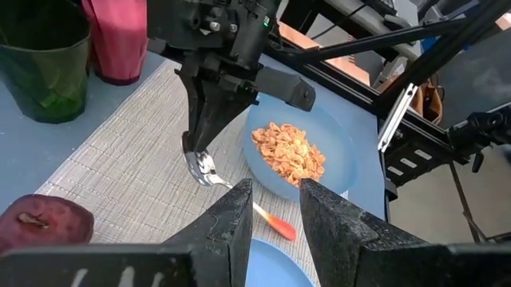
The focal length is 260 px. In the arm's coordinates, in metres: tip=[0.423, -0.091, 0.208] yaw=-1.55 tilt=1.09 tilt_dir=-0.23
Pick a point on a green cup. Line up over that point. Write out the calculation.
Green cup: at (45, 28)
Spot straight below the gripper: (182, 284)
Offset right in the picture ≈ -0.196 m
Offset up in the picture ≈ 0.207 m
Picture right, in the arm's axes = (cos(yaw), sin(yaw)) = (cos(-1.55), sin(-1.55)) = (0.021, -1.000)
Picture up, in the arm's axes = (-sin(yaw), cos(yaw)) = (1.000, 0.021)
Move = offset right × picture right + offset up × picture up = -0.196 × (0.021, -1.000) + 0.207 × (1.000, 0.021) = (0.203, 0.200) m
Target = tip + move = (0.423, -0.091) + (0.203, 0.200) = (0.626, 0.109) m
Length of the move = √(0.203² + 0.200²) = 0.285 m
Lined up before moving (within 0.02 m)? 0.285 ≥ 0.02, so no
